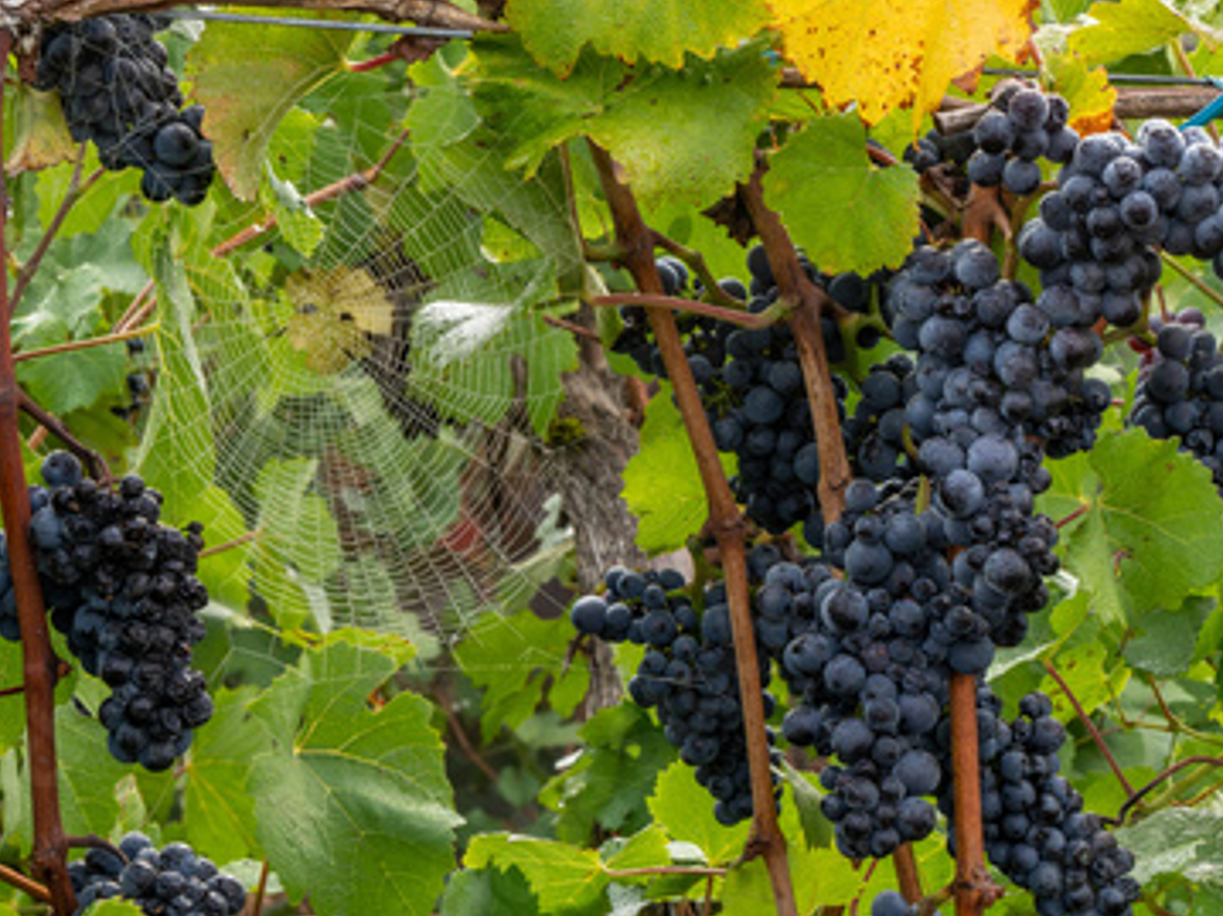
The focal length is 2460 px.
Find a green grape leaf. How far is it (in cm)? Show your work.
Position in the image: (628, 117)
Opposite edges: (475, 100), (761, 127)
Size in the image = √((761 - 475)² + (127 - 100)²) = 287 px
Actual size ≈ 8.8 cm
Distance from the camera = focal length × actual size / size in the image = 2460 × 8.8 / 287 = 75.4 cm
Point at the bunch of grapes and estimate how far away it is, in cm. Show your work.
Position in the image: (989, 420)
Opposite edges: (965, 243), (1020, 638)
Size in the image = √((1020 - 965)² + (638 - 243)²) = 399 px
Actual size ≈ 11.3 cm
Distance from the camera = focal length × actual size / size in the image = 2460 × 11.3 / 399 = 69.7 cm
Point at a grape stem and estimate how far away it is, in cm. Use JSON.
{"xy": [11, 444], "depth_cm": 74.5}
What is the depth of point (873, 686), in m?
0.703
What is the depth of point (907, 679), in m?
0.707
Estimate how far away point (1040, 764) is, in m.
0.747
